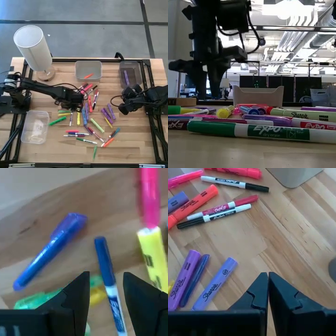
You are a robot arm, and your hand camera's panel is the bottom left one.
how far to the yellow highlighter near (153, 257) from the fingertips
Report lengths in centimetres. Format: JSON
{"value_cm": 4.5}

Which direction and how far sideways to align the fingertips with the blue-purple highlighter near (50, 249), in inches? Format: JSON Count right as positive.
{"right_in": -1.8}

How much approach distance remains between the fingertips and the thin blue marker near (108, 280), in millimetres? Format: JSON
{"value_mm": 24}

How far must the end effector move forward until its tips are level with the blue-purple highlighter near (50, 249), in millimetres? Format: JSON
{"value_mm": 17}

